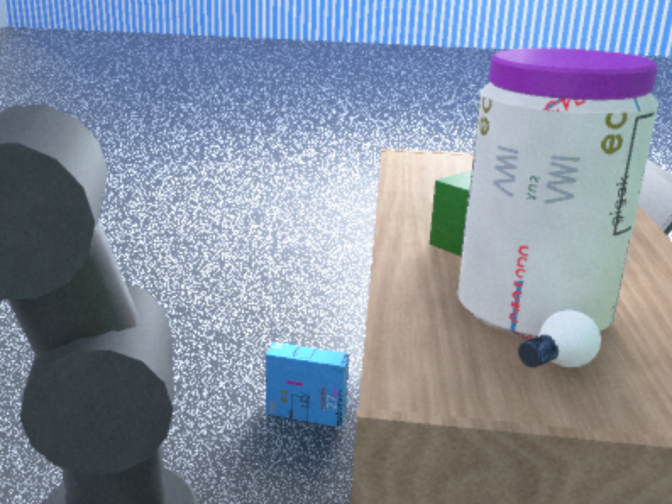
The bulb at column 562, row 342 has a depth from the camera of 37.7 cm.
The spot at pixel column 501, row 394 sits 36.7 cm from the camera.
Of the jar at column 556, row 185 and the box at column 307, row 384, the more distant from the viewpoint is the box.
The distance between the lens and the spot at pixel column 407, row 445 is 34.6 cm.
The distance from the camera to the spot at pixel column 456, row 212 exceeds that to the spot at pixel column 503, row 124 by 13.4 cm.
